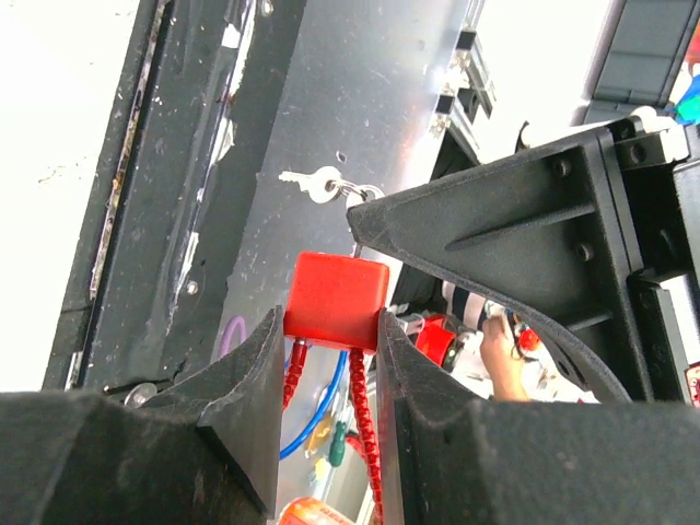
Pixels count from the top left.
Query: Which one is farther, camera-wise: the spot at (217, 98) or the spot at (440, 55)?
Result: the spot at (440, 55)
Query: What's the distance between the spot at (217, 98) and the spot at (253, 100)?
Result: 4.0 centimetres
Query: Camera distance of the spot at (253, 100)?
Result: 36.7 centimetres
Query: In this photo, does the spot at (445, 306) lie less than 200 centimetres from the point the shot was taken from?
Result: yes
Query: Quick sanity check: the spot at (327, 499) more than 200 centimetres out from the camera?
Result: no
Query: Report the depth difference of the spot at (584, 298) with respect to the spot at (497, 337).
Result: -84.8 centimetres
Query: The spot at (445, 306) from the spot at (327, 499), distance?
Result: 51.9 centimetres
